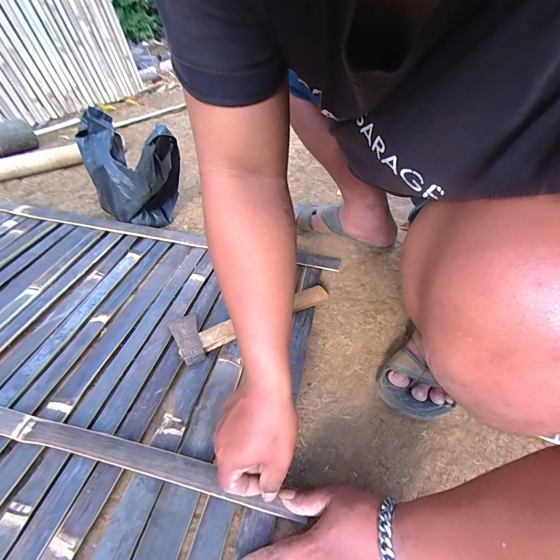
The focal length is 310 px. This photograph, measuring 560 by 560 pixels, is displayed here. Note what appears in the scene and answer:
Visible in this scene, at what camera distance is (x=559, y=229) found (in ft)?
0.437

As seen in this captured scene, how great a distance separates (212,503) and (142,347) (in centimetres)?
24.9

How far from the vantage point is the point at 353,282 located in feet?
2.047

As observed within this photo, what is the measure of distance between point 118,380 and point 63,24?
5.798ft

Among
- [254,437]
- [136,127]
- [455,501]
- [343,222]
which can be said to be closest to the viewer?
[455,501]

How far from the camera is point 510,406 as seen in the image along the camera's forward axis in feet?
0.502

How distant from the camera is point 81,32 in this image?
146.0 cm

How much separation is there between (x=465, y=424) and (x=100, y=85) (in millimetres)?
2009

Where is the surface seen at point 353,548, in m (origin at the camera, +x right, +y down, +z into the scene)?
(0.068, 0.249, 0.283)

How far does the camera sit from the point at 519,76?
0.127 m

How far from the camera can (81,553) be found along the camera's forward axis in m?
0.331

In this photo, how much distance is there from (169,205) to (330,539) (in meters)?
0.728

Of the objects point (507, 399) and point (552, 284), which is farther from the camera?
point (507, 399)

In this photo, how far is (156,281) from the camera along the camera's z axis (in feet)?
1.983

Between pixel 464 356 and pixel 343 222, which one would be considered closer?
pixel 464 356

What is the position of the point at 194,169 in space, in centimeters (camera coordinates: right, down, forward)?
(-28.5, -36.7, 101.7)

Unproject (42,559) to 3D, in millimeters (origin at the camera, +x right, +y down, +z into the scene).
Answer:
(-242, 285, 312)

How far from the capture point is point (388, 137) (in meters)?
0.216

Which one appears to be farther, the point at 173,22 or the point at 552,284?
the point at 173,22

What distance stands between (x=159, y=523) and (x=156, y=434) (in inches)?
3.93

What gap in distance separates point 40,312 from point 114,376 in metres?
0.215

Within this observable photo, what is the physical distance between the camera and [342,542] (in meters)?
0.287

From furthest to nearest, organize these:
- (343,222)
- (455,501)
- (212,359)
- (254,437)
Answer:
1. (343,222)
2. (212,359)
3. (254,437)
4. (455,501)
